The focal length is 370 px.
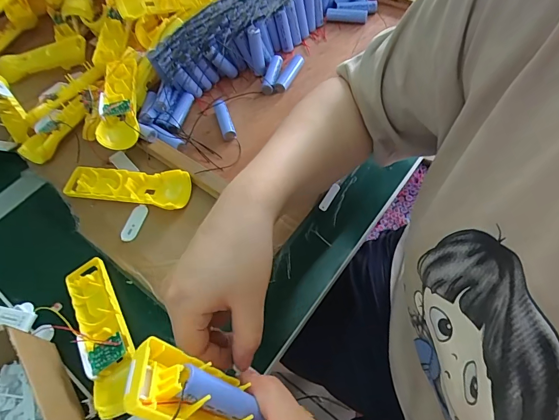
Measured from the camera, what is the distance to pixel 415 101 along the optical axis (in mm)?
300

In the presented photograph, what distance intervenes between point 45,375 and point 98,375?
0.04 meters

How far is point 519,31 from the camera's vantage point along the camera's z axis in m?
0.21

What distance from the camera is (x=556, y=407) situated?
0.19m

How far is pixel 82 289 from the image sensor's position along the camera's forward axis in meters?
0.40

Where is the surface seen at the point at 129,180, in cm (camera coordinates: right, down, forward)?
(-18.7, -3.7, 45.5)

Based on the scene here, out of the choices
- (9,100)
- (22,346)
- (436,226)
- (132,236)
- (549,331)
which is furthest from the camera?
(9,100)

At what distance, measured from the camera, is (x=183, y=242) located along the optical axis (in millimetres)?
428

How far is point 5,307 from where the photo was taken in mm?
396

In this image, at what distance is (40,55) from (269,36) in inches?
15.63

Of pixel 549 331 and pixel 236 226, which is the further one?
pixel 236 226

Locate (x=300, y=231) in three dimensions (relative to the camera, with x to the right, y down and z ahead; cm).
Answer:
(2.5, 2.5, 43.0)

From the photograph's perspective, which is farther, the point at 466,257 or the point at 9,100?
the point at 9,100

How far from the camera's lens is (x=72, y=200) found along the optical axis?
0.48 m

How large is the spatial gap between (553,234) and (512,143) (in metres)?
0.06

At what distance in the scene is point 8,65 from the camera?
63.3 cm

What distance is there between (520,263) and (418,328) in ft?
0.45

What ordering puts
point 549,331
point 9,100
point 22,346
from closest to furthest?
point 549,331, point 22,346, point 9,100

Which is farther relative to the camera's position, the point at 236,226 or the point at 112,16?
the point at 112,16

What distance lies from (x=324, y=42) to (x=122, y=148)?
350 millimetres

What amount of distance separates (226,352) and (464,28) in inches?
10.93

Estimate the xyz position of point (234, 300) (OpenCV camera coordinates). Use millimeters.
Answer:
(-30, 61, 249)

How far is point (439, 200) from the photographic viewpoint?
27.7 centimetres
